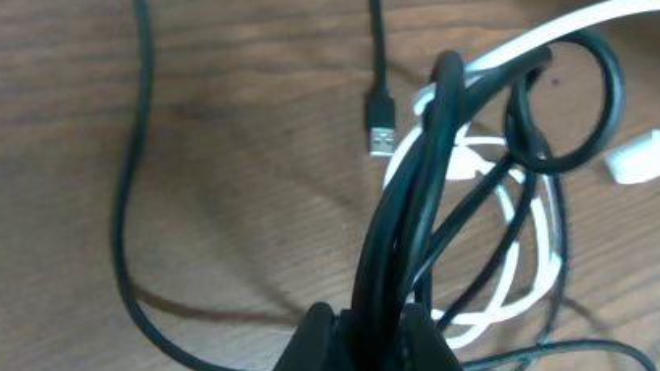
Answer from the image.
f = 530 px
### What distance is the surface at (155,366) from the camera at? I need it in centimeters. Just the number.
22.4

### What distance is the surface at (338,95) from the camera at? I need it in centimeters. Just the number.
26.7

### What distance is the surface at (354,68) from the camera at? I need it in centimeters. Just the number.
27.3

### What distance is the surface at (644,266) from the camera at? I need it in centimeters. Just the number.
28.5

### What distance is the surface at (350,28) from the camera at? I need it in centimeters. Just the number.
27.7

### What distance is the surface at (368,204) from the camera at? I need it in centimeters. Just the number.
25.8

